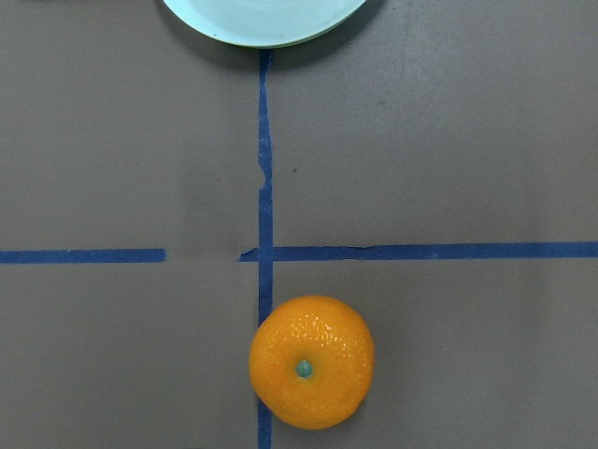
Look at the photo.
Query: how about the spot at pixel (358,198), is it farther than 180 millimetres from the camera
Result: yes
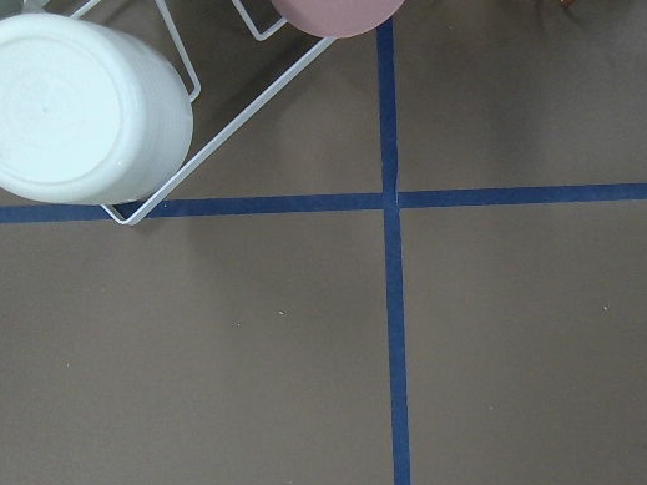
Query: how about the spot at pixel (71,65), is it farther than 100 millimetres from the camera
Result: yes
